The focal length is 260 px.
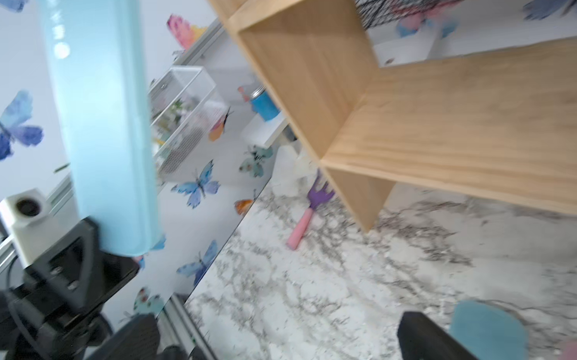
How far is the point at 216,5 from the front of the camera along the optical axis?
268 mm

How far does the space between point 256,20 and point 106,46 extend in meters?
0.140

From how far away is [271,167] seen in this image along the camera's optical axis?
0.918 metres

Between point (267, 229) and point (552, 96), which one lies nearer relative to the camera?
point (552, 96)

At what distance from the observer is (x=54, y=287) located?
0.704 feet

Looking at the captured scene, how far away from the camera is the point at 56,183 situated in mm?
524

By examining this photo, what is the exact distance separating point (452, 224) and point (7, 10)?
89.2cm

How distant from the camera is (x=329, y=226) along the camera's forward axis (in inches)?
23.46

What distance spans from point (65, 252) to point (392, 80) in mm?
467

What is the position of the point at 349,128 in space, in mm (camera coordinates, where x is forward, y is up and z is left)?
(412, 74, -94)

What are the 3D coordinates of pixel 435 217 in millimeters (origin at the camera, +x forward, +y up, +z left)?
(490, -63, -264)

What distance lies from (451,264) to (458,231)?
0.058 metres

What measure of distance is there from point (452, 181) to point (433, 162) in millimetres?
32

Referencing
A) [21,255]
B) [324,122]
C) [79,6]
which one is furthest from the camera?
[324,122]

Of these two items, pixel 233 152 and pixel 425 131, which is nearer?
pixel 425 131

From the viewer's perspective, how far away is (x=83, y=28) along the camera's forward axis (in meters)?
0.173

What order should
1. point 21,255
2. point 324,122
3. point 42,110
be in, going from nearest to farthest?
point 21,255, point 324,122, point 42,110

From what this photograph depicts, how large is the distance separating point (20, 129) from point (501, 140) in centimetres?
78.1

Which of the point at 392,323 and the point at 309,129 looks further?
the point at 392,323

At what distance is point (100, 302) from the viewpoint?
0.233 metres

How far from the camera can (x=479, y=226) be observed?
446mm

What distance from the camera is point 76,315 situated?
221 mm

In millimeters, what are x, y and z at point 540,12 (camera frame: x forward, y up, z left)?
(455, 255, -408)
